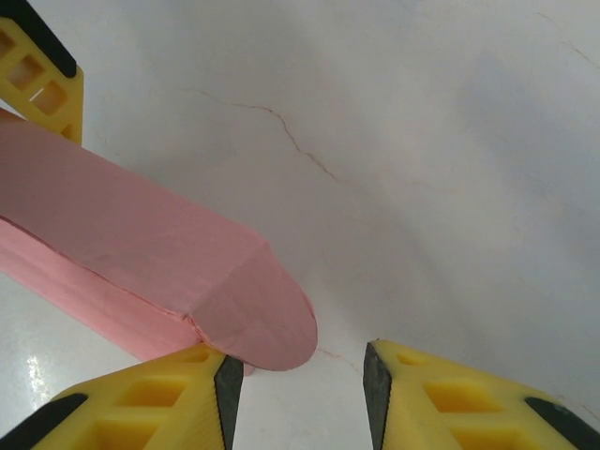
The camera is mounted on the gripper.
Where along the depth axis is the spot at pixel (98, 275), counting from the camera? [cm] 8.3cm, roughly.
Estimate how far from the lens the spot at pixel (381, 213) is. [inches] The spot at pixel (381, 213) sits about 8.7in away.
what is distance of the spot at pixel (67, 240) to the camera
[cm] It's roughly 8.8cm from the lens.
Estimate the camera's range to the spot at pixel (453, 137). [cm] I'd estimate 24.1cm.
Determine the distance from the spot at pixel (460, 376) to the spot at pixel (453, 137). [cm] My estimate is 20.3cm.
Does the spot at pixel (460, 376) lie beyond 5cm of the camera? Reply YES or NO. YES
